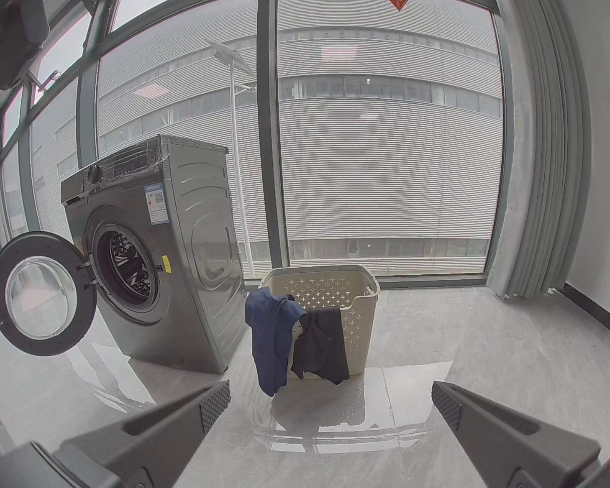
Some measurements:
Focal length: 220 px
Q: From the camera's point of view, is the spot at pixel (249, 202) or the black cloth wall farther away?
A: black cloth wall not visible
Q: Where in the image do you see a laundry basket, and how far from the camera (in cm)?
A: (361, 315), 60.4 centimeters
